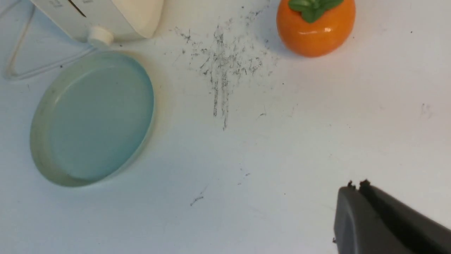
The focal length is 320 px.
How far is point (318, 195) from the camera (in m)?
0.31
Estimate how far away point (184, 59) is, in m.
0.43
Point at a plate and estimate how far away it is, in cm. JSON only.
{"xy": [94, 113], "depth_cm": 43.7}
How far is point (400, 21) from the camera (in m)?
0.35
